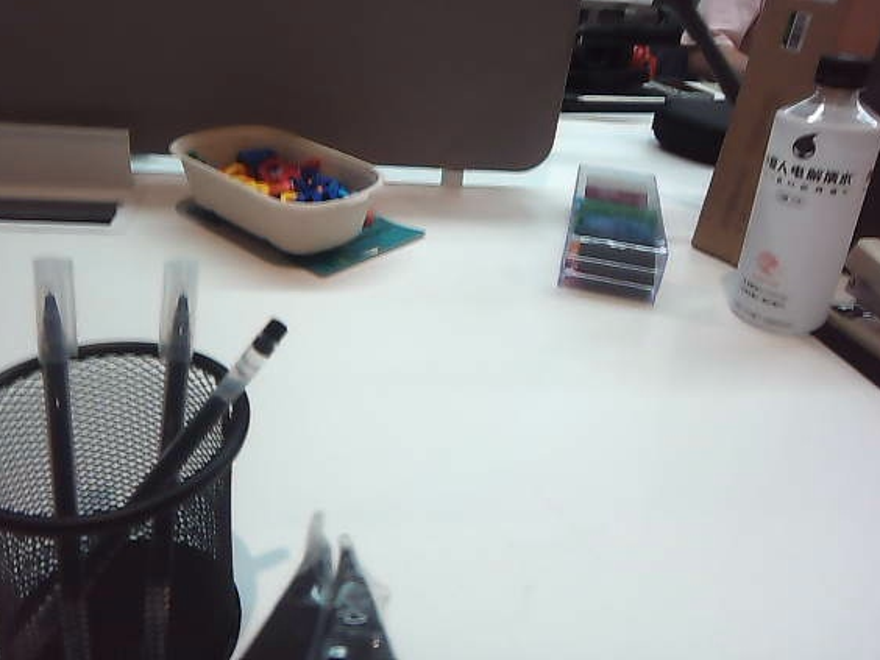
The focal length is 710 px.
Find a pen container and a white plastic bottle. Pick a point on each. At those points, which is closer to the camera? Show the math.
Pen container: at (147, 601), depth ≈ 21.9 cm
White plastic bottle: at (827, 138), depth ≈ 45.5 cm
Depths: 21.9 < 45.5
Answer: pen container
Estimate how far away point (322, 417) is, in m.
0.387
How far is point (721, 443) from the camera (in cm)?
39.6
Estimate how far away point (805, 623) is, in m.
0.292
